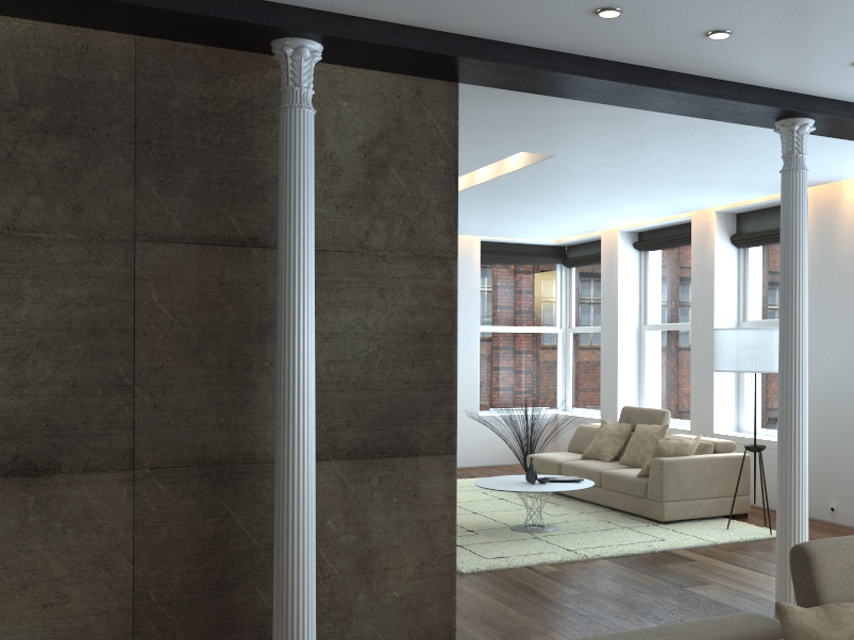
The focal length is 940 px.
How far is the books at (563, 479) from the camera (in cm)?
815.8
